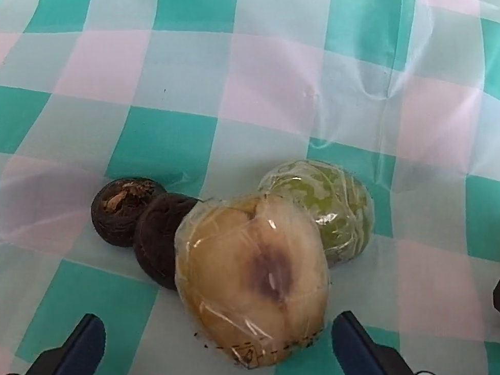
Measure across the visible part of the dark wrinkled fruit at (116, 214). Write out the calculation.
Actual size ≈ 3.6 cm
Endpoints: (102, 238), (140, 178)
Size in the image = √((140 − 102)² + (238 − 178)²) = 71 px
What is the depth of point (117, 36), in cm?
17.9
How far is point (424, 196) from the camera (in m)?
0.168
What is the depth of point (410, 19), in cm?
13.6
